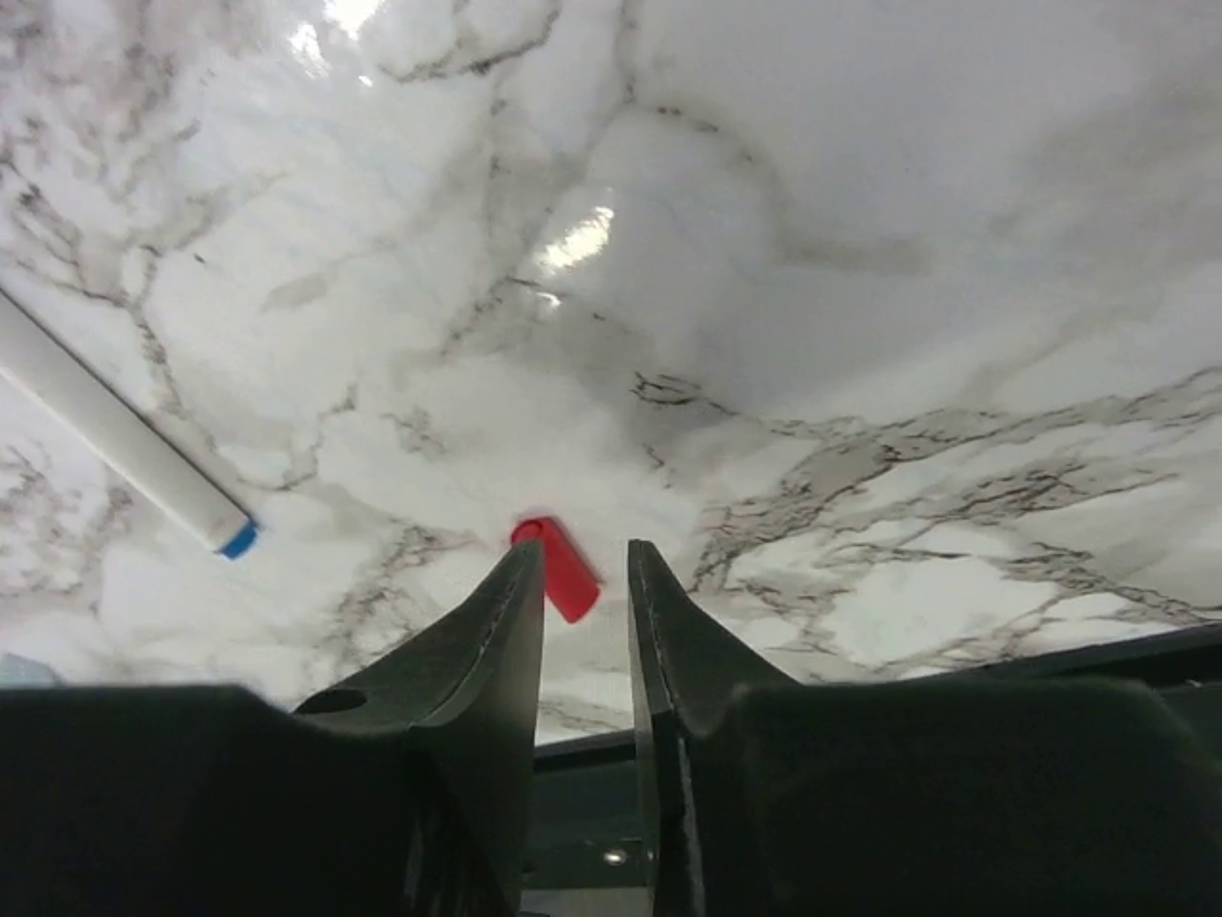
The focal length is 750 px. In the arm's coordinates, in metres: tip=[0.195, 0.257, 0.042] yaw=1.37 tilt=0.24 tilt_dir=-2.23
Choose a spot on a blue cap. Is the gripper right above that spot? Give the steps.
Blue cap: at (243, 539)
Spot straight below the gripper: (618, 456)
Error right in the image ~ -0.107 m
Error up in the image ~ -0.044 m
Image right, in the arm's axes = (cos(yaw), sin(yaw)) = (cos(1.37), sin(1.37)) = (0.199, 0.980)
Image up, in the arm's axes = (-sin(yaw), cos(yaw)) = (-0.980, 0.199)
Move = error right * image right + error up * image up = -0.107 * (0.199, 0.980) + (-0.044) * (-0.980, 0.199) = (0.022, -0.114) m
New position = tip + move = (0.195, 0.257) + (0.022, -0.114) = (0.217, 0.143) m
Distance to move = sqrt(0.022**2 + (-0.114)**2) = 0.116 m
Lined up (within 0.02 m)? 0.116 >= 0.02, so no
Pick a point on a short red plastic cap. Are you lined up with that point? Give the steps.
Short red plastic cap: at (569, 581)
Spot straight below the gripper: (618, 456)
Error right in the image ~ -0.013 m
Error up in the image ~ -0.043 m
Image right, in the arm's axes = (cos(yaw), sin(yaw)) = (cos(1.37), sin(1.37)) = (0.199, 0.980)
Image up, in the arm's axes = (-sin(yaw), cos(yaw)) = (-0.980, 0.199)
Move = error right * image right + error up * image up = -0.013 * (0.199, 0.980) + (-0.043) * (-0.980, 0.199) = (0.040, -0.021) m
New position = tip + move = (0.195, 0.257) + (0.040, -0.021) = (0.235, 0.236) m
Distance to move = sqrt(0.040**2 + (-0.021)**2) = 0.045 m
Lined up (within 0.02 m)? 0.045 >= 0.02, so no
